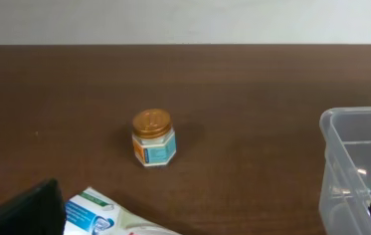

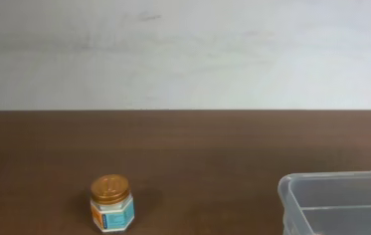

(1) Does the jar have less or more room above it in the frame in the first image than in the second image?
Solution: less
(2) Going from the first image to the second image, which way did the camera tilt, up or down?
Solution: up
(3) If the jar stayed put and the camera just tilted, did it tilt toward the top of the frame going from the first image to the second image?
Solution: yes
